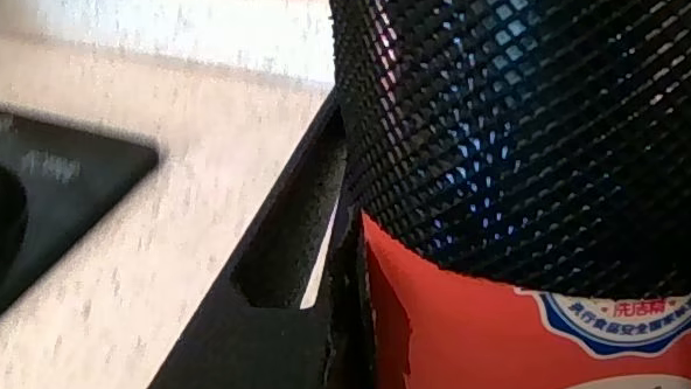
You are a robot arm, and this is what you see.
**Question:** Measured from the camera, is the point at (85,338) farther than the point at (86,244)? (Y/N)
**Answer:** N

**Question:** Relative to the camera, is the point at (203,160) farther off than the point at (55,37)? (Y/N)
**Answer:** N

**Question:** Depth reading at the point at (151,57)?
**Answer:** It's 14.6 in away.

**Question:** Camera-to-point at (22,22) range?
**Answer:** About 16.6 in.

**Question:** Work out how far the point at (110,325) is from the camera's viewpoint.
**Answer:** The camera is 9.5 in from the point at (110,325).

